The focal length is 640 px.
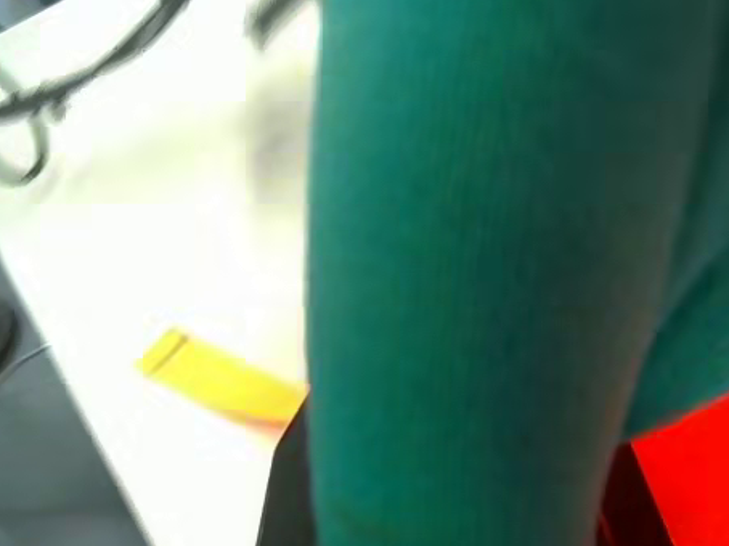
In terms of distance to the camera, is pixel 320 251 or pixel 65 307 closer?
pixel 320 251

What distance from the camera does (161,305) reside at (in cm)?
32.4

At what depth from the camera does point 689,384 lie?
2.51 inches

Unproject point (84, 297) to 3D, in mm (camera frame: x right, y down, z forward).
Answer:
(-149, 13, 343)

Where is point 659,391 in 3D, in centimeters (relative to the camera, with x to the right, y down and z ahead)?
(3.1, 1.2, 6.4)

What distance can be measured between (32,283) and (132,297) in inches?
2.80

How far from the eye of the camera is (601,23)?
0.155 ft

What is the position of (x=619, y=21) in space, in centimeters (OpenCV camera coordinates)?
(1.9, -1.9, 4.7)

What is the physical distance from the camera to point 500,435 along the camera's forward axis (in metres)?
0.050

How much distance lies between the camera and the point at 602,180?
0.048 meters

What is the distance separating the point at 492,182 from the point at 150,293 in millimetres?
310

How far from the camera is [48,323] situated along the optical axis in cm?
33.5

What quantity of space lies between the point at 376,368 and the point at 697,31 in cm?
3.7

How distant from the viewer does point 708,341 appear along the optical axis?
6.3cm

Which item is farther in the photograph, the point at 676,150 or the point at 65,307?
the point at 65,307

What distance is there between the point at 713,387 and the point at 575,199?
30 mm

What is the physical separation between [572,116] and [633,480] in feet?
0.131

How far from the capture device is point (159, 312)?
32.1 cm

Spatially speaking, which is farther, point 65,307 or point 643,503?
point 65,307

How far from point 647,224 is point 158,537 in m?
0.239

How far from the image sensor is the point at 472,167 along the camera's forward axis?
0.049 metres
